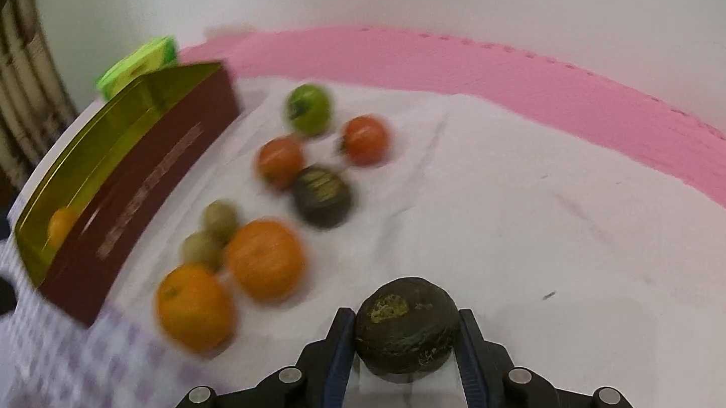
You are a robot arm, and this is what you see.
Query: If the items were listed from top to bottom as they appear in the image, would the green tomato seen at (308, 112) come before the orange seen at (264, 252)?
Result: Yes.
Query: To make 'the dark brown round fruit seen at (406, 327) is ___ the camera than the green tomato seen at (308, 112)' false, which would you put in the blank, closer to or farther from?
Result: Farther from.
